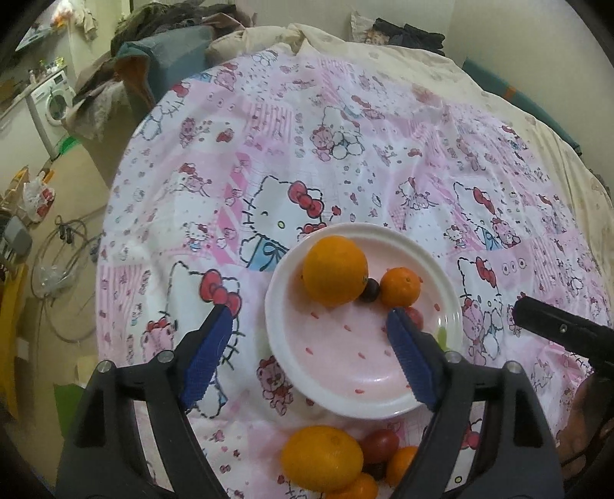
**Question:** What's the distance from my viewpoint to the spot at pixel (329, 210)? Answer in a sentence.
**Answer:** The z-distance from the camera to the spot at pixel (329, 210) is 0.278m.

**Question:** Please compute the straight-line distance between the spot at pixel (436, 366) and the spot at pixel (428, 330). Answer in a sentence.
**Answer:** Taking depth into account, the spot at pixel (436, 366) and the spot at pixel (428, 330) are 0.174m apart.

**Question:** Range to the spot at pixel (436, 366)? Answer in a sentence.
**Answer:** The scene depth at the spot at pixel (436, 366) is 0.066m.

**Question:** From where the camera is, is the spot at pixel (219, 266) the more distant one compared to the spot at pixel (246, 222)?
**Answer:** no

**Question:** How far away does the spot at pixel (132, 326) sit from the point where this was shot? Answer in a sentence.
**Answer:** Measured from the camera, the spot at pixel (132, 326) is 0.172m away.

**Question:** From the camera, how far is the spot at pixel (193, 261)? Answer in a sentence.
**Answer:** The z-distance from the camera to the spot at pixel (193, 261) is 0.199m.

